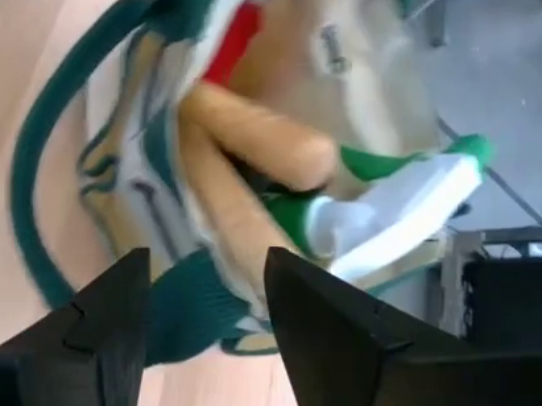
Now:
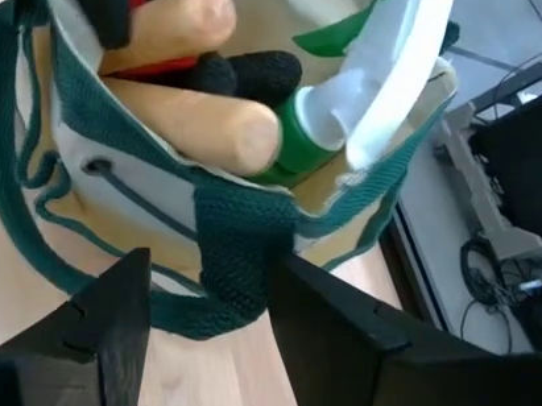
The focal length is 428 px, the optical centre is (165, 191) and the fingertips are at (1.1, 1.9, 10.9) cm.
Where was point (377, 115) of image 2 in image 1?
[366, 252]
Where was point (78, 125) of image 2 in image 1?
[145, 153]
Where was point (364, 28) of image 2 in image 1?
[394, 174]
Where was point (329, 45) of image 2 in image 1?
[362, 169]
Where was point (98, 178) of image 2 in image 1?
[138, 194]
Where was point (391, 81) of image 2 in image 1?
[389, 231]
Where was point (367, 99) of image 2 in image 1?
[365, 235]
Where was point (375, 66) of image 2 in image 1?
[384, 213]
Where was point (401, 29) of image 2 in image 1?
[417, 195]
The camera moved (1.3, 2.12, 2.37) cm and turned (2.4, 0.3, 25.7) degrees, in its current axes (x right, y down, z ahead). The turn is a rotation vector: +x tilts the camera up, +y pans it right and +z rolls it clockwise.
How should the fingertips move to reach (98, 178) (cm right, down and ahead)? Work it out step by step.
Same point in image 1: (138, 194)
Lens distortion: small
Corrected for the turn = (138, 194) rotated by (-2.4, -0.3, -25.7) degrees = (144, 223)
Parallax in x = 144 - 98 = 46 px
Pixels from centre = 144 - 165 = -21 px
Depth = (focal length × move right - pixels from centre × move ahead) / parallax = (428 × 1.3 - (-21) × 2.37) / 46 = (556.4 - (-49.77)) / 46 = 606.17 / 46 = 13.2 cm
Right of the camera = (x - centre x) × depth / focal length = (98 - 165) × 13.2 / 428 = -2.1 cm
Down from the camera = (y - centre y) × depth / focal length = (178 - 191) × 13.2 / 428 = -0.4 cm
From the fingertips = (right, down, depth) - fingertips = (-2.1, -0.4, 13.2) - (1.1, 1.9, 10.9) = (-3.2, -2.3, 2.3) cm
Between the fingers? no
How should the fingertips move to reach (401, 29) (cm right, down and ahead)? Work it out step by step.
Same point in image 1: (417, 195)
Lens distortion: small
Corrected for the turn = (417, 195) rotated by (-2.4, -0.3, -25.7) degrees = (394, 104)
Parallax in y = 104 - 29 = 75 px
Pixels from centre = 104 - 191 = -87 px
Depth = (focal length × move down - pixels from centre × move ahead) / parallax = (428 × 2.12 - (-87) × 2.37) / 75 = (907.36 - (-206.19)) / 75 = 1113.55 / 75 = 14.8 cm
Right of the camera ≈ 8.3 cm
Down from the camera ≈ -5.7 cm
From the fingertips = (right, down, depth) - fingertips = (8.3, -5.7, 14.8) - (1.1, 1.9, 10.9) = (7.2, -7.6, 3.9) cm
Between the fingers? no
